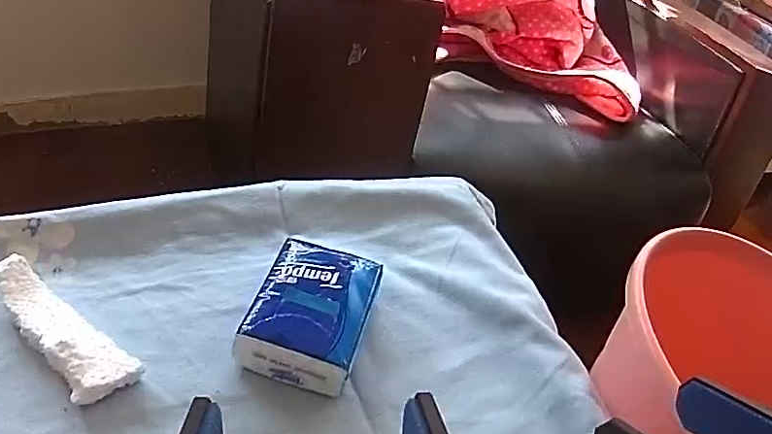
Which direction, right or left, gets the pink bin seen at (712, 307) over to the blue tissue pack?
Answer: left
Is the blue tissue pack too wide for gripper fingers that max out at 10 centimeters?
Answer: nope
